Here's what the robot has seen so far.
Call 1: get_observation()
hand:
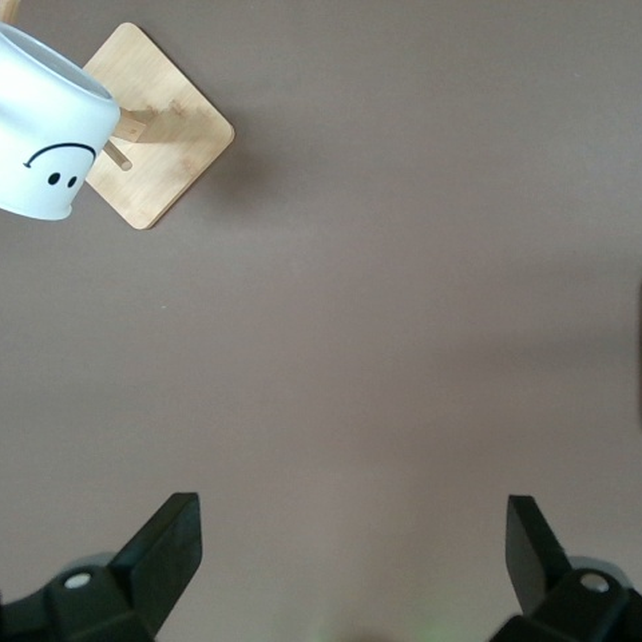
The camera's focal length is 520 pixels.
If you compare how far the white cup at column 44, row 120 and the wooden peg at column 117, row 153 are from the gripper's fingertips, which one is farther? the wooden peg
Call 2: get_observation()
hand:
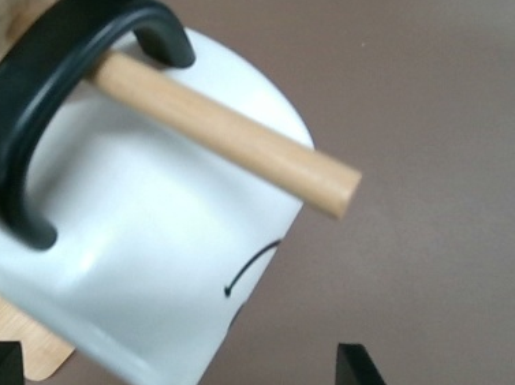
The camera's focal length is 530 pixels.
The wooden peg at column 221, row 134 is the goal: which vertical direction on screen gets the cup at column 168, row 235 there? up
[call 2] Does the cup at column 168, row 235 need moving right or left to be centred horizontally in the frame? right
